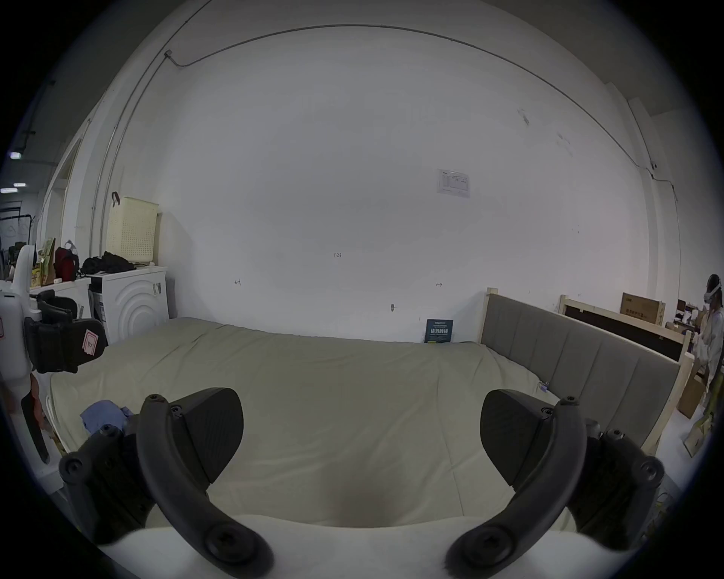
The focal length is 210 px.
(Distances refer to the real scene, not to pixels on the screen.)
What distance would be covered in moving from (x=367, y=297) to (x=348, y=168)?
0.777 meters

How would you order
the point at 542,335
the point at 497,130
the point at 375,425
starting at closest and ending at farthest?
the point at 375,425, the point at 542,335, the point at 497,130

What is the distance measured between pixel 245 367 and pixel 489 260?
1.453 meters

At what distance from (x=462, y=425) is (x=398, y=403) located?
216mm

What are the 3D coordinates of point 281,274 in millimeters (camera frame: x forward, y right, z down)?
(1218, -482, -88)

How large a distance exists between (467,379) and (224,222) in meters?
1.610

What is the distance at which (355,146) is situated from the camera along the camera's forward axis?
44.15 inches

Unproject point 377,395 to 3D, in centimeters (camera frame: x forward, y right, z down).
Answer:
(66.0, 5.1, 35.6)

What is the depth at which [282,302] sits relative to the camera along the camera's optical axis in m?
1.238

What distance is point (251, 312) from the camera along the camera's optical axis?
1244 millimetres

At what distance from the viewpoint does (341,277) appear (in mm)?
1223

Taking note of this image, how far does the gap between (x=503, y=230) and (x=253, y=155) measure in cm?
172.9

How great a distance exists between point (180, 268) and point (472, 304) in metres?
2.067

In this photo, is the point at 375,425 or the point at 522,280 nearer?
the point at 375,425

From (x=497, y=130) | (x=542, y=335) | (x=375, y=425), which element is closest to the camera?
(x=375, y=425)

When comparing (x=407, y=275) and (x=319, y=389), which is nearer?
(x=319, y=389)

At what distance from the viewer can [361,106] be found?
1.078m

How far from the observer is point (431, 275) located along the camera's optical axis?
4.022 feet

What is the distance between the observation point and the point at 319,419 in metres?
0.522

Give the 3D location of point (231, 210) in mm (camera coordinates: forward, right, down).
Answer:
(1163, -850, -513)

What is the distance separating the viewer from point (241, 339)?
0.978 meters

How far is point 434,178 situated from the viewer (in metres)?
1.150
